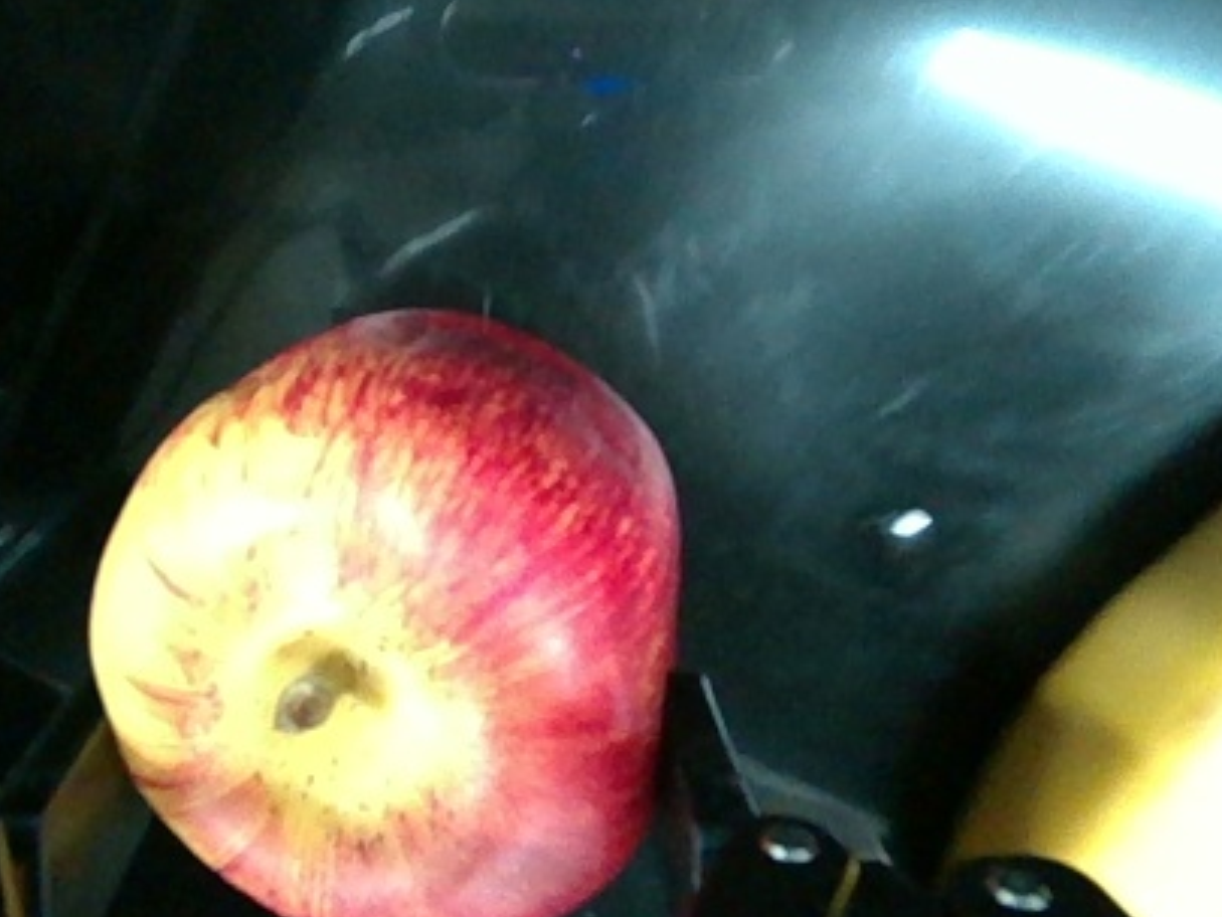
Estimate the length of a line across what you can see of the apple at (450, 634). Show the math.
Physical size ≈ 6.6 cm
Edge pixels: (93, 587), (671, 664)
Size in the image = √((671 - 93)² + (664 - 587)²) = 583 px
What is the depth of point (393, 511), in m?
0.118
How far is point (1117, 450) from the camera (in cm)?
19.2
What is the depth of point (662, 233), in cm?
19.5
